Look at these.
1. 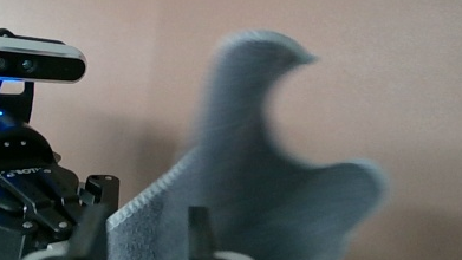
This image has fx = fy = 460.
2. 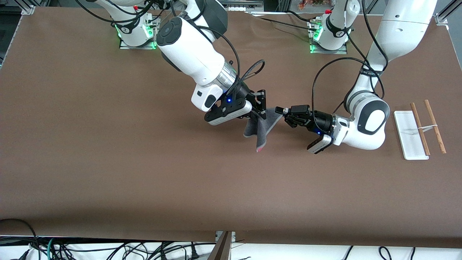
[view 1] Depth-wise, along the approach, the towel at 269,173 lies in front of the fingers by 4.2 cm.
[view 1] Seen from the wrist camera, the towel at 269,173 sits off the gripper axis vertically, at 0.7 cm up.
